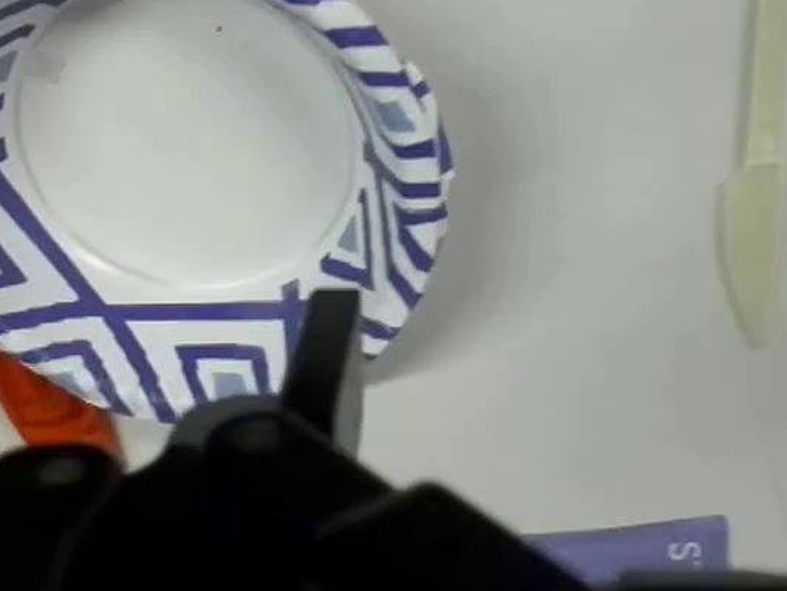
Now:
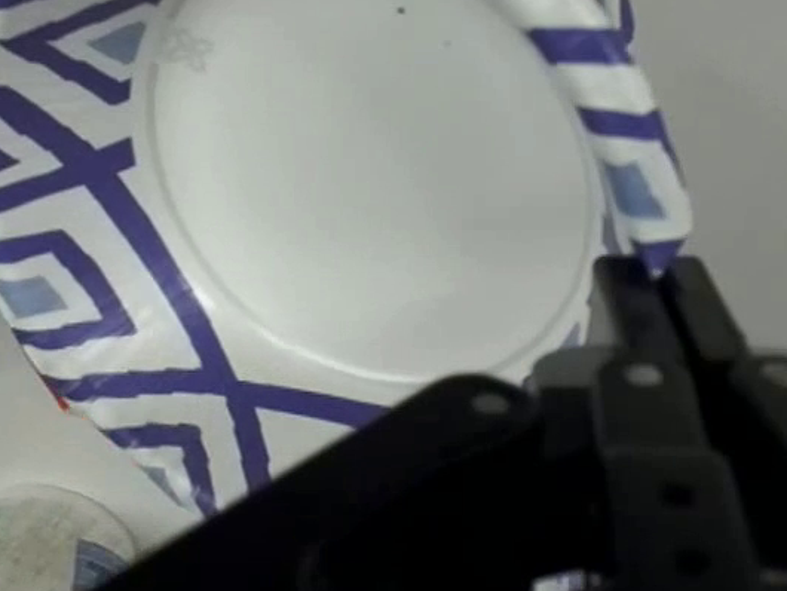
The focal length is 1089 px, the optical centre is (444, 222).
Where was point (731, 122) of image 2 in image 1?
[645, 163]
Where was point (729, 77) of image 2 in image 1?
[641, 123]
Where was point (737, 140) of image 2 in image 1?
[652, 178]
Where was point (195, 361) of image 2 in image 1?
moved
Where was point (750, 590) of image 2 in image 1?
on the gripper
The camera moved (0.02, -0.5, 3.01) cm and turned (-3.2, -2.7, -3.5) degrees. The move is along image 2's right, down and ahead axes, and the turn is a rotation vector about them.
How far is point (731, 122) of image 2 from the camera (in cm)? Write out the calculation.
In image 1: (645, 163)
Lens distortion: small
Without the rotation = (645, 163) rotated by (3.2, 2.7, 3.5) degrees = (705, 115)
Disparity in x = 705 - 731 = -26 px
Pixels from centre = 705 - 444 = 261 px
Depth = (focal length * move right - pixels from centre * move ahead) / disparity = (1089 * 0.02 - 261 * 3.01) / (-26) = (21.78 - 785.61) / (-26) = -763.83 / (-26) = 29.4 cm
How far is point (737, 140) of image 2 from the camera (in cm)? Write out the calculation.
In image 1: (652, 178)
Lens distortion: small
Without the rotation = (652, 178) rotated by (3.2, 2.7, 3.5) degrees = (711, 131)
Disparity in x = 711 - 737 = -26 px
Pixels from centre = 711 - 444 = 267 px
Depth = (focal length * move right - pixels from centre * move ahead) / disparity = (1089 * 0.02 - 267 * 3.01) / (-26) = (21.78 - 803.67) / (-26) = -781.89 / (-26) = 30.1 cm
